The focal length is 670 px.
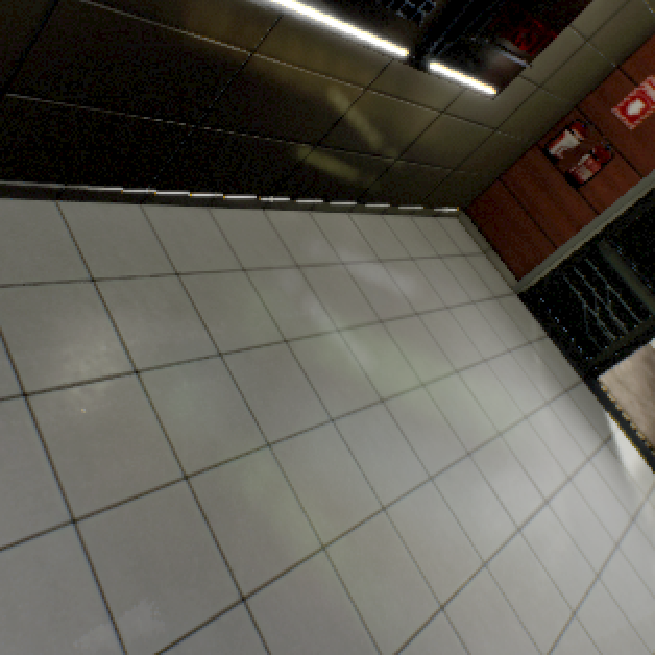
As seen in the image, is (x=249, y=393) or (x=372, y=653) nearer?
(x=372, y=653)

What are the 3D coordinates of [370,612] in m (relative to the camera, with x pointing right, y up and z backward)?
(0.19, -1.17, -3.11)

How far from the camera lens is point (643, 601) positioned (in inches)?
183

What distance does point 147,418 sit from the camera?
2.91 metres

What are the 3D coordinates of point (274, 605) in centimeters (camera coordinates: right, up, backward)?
(-20, -104, -281)

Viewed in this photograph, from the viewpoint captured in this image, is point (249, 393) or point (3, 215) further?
point (249, 393)

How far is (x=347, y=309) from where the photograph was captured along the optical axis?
14.4ft

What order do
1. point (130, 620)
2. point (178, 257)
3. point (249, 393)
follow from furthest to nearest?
point (178, 257)
point (249, 393)
point (130, 620)

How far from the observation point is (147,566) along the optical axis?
8.41 feet

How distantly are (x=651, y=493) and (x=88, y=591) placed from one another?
4.87 metres

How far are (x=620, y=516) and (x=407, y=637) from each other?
2.69 m

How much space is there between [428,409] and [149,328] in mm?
1924

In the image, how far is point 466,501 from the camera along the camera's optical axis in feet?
13.2

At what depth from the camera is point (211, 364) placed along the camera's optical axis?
333 cm

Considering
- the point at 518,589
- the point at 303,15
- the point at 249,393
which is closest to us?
the point at 303,15

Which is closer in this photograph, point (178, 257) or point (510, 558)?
point (178, 257)

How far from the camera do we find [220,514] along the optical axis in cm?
288

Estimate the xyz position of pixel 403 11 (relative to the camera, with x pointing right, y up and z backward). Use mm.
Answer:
(399, 1664, -3258)

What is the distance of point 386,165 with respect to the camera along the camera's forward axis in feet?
16.2

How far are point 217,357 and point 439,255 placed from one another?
308 cm

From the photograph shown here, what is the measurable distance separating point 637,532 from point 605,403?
56.6 inches

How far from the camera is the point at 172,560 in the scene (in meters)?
2.64

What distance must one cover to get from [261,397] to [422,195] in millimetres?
3078
